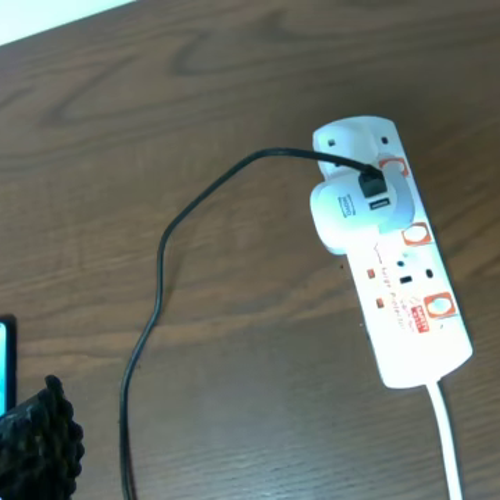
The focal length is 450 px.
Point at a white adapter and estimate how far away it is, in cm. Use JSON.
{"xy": [375, 229], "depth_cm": 30.2}
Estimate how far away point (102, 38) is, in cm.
44.8
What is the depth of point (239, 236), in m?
0.38
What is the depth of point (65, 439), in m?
0.09
